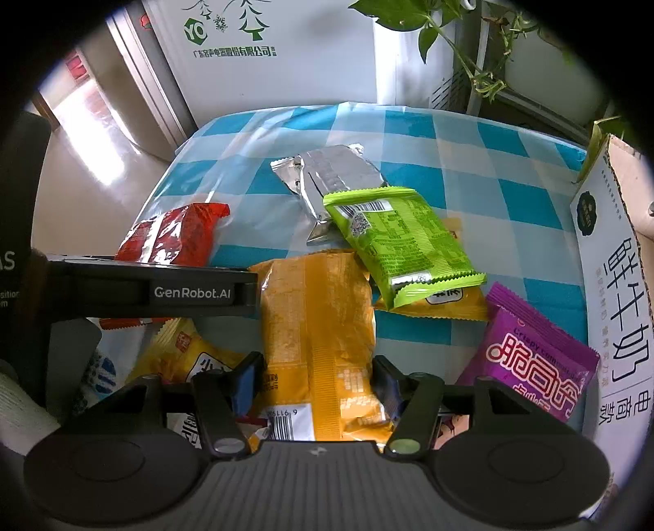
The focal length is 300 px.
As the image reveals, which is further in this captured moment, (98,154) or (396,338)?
(98,154)

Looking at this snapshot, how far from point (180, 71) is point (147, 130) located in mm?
284

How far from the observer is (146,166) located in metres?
0.798

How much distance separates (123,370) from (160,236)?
3.95 inches

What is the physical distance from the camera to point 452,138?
271mm

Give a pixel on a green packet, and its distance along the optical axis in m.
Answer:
[397, 237], 0.155 m

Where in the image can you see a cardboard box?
(613, 286)

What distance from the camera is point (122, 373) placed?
17.7cm

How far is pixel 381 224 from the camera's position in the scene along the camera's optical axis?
159 millimetres

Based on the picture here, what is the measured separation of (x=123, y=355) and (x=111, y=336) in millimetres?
23

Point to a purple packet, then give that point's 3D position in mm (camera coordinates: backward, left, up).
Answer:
[531, 360], at (-121, -108, -40)

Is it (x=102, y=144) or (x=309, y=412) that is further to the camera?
(x=102, y=144)

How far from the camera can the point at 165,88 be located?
554 mm

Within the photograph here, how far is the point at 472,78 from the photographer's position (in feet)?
0.680

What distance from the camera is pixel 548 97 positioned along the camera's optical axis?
342mm

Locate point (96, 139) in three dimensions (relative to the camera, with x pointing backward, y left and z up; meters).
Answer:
(-1.051, 1.052, 0.671)

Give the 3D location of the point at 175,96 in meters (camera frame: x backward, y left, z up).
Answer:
(-0.586, 0.346, 0.448)

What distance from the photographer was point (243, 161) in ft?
0.911

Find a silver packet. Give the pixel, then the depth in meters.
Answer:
[331,180], 0.203 meters

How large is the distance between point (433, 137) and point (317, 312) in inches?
9.74

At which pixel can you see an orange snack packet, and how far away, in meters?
(319,331), 0.124 meters

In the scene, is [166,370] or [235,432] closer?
[235,432]
